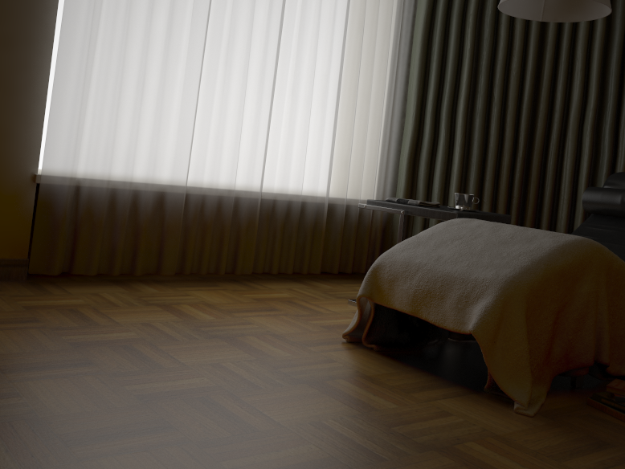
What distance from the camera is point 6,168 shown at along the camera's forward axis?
3092 millimetres

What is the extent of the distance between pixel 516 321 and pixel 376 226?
86.5 inches

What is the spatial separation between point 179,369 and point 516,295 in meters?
1.06

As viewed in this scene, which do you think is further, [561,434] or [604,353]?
[604,353]

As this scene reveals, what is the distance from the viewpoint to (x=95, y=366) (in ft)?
7.04

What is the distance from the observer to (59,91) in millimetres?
3096

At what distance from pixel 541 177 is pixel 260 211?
1781 mm

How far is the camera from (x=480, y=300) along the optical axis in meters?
2.27

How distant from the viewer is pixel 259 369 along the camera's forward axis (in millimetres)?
2306

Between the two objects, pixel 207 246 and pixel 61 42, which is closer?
pixel 61 42

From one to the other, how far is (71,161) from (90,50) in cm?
51

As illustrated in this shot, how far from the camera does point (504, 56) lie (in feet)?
13.8

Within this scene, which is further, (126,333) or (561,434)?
(126,333)

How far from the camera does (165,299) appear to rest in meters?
3.17

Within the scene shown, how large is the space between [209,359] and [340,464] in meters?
0.80

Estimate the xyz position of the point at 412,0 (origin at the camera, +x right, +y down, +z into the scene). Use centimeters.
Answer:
(63, -146, 430)

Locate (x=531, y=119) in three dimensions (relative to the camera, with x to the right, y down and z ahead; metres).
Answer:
(1.35, -0.71, 4.32)

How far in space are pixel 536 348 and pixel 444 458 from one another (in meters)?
0.71

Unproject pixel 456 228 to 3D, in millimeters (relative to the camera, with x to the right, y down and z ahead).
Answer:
(554, -25, 2744)

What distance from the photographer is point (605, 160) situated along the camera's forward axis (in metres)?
4.19

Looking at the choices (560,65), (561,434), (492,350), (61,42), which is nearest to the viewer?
(561,434)

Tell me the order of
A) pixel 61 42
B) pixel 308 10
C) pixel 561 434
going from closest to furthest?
pixel 561 434, pixel 61 42, pixel 308 10

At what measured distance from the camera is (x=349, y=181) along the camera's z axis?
422 centimetres
